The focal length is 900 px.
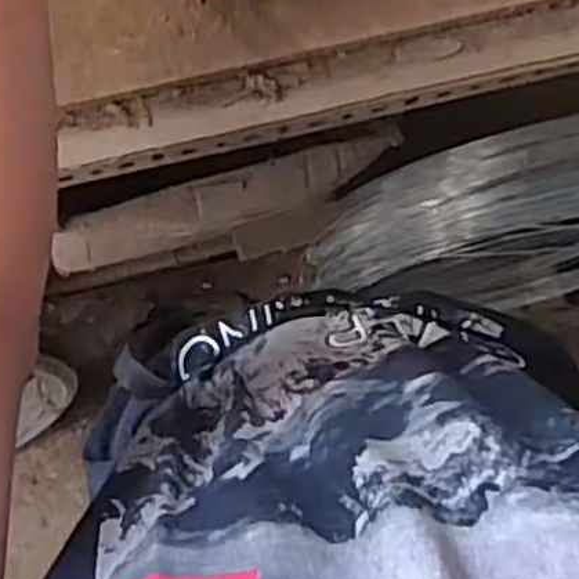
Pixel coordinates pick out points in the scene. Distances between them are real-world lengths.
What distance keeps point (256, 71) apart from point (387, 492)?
265 millimetres

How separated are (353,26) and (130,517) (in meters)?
0.29

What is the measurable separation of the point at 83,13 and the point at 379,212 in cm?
37.0

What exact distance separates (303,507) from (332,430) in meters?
0.05

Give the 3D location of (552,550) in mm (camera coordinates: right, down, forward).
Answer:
(81, 81, 291)

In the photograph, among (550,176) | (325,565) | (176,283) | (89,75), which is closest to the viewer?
(325,565)

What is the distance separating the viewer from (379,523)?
0.31 metres

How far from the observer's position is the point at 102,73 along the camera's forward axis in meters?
0.49

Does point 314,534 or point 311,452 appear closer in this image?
point 314,534

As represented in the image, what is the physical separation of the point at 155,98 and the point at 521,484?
0.29 metres

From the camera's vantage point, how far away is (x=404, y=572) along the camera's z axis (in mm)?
278

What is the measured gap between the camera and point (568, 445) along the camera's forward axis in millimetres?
364

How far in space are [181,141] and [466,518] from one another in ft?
0.91

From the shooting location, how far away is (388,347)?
436mm

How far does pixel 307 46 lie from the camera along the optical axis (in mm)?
494

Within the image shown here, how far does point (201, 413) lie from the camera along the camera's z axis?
1.461 feet

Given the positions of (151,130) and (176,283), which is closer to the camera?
(151,130)

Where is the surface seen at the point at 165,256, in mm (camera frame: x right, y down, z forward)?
(-167, -44, 1189)

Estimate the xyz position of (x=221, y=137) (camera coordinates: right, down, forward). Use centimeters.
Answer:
(-4.0, -8.8, 51.8)

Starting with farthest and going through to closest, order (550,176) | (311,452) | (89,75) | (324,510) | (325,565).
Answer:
(550,176)
(89,75)
(311,452)
(324,510)
(325,565)

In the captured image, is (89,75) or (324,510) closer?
(324,510)

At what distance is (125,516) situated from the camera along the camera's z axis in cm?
33.9

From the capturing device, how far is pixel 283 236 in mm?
1126
